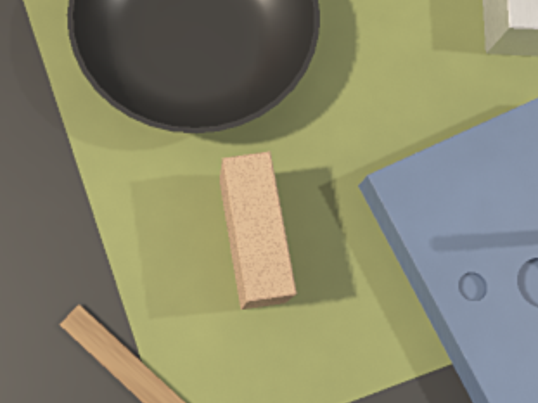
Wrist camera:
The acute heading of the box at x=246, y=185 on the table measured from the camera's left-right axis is 80 deg.
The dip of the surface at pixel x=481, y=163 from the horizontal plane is 0 deg.
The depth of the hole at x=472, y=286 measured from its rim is 0.4 cm.
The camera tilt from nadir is 15 deg.
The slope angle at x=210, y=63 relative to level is 0 deg.
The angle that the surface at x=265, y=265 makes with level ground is 0 deg.
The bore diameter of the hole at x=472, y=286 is 1.4 cm.
